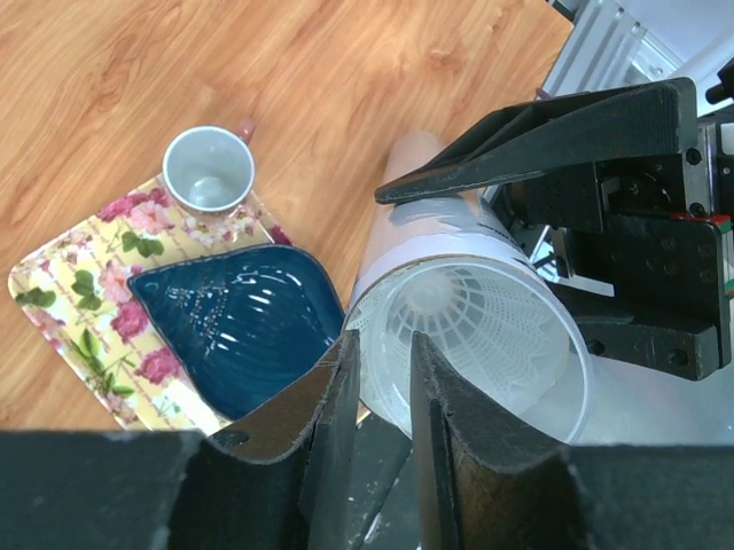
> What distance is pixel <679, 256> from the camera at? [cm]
18.2
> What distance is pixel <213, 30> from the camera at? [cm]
49.7
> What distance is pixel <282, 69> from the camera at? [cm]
51.2
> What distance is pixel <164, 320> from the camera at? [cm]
42.7
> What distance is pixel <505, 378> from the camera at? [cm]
16.4
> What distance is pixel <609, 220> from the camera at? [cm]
20.6
